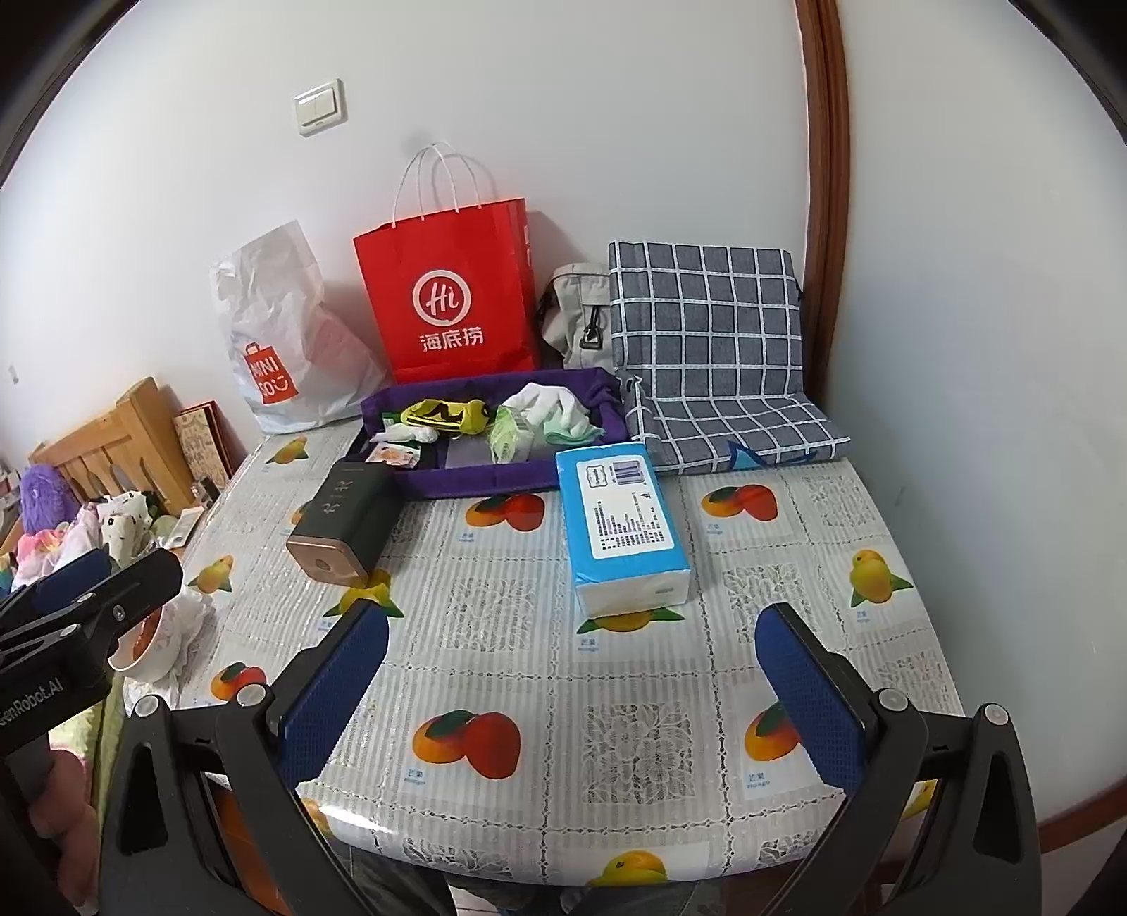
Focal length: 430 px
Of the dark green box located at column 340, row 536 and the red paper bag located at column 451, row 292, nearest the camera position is the dark green box.
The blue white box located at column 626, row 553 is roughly 3.4 inches across.
